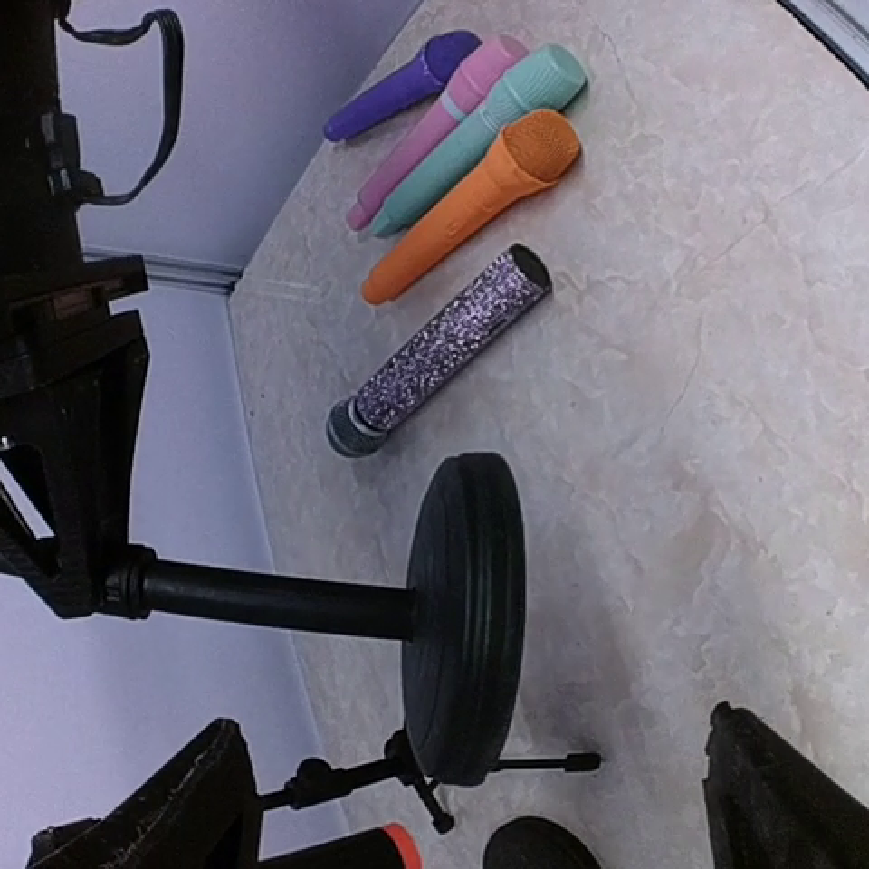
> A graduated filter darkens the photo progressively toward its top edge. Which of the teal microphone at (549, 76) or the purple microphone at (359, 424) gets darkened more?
The teal microphone
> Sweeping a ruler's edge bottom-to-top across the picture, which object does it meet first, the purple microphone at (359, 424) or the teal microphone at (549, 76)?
The purple microphone
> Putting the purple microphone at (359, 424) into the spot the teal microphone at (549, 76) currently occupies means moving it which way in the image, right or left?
Right
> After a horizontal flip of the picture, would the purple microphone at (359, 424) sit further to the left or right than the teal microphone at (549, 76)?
Right
